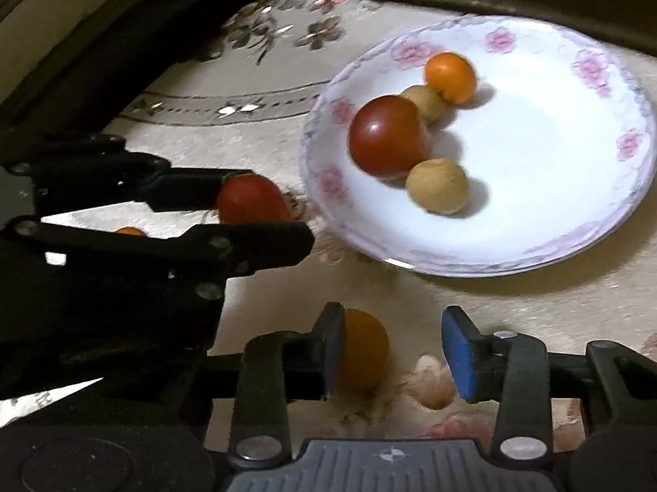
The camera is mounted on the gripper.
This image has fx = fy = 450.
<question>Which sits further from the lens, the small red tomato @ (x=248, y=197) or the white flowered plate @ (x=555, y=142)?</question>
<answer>white flowered plate</answer>
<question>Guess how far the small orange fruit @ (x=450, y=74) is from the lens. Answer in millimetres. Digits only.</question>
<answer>240</answer>
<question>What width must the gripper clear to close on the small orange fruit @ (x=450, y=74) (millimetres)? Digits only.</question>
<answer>32</answer>
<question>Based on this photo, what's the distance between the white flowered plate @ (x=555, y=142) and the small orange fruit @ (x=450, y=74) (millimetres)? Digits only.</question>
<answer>68</answer>
